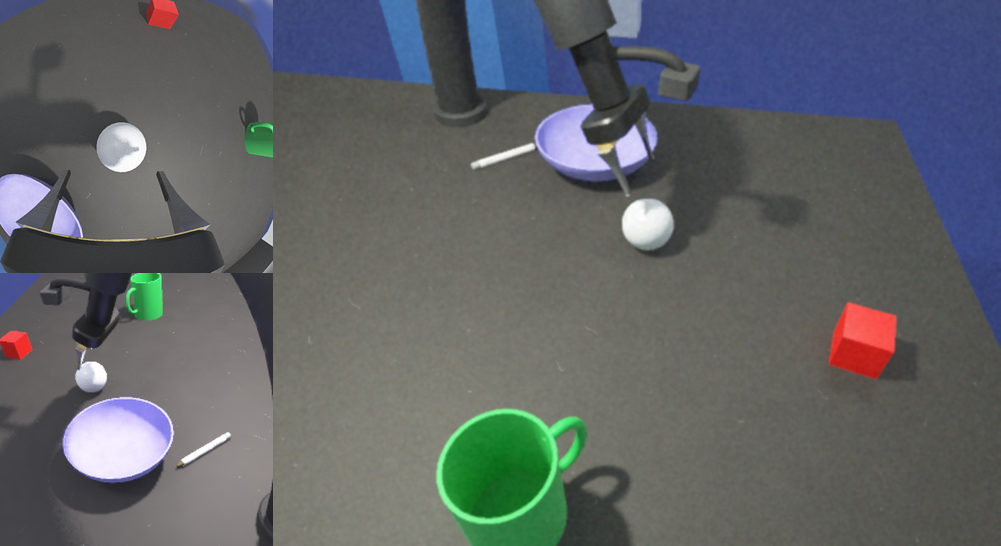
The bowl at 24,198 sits 170 mm from the camera.
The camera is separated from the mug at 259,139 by 235 mm.
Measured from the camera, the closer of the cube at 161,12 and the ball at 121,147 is the ball.
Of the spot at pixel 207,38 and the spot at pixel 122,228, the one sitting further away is the spot at pixel 207,38.
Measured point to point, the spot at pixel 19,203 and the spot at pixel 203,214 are 408 mm apart.
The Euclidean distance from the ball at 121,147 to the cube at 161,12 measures 265 mm.
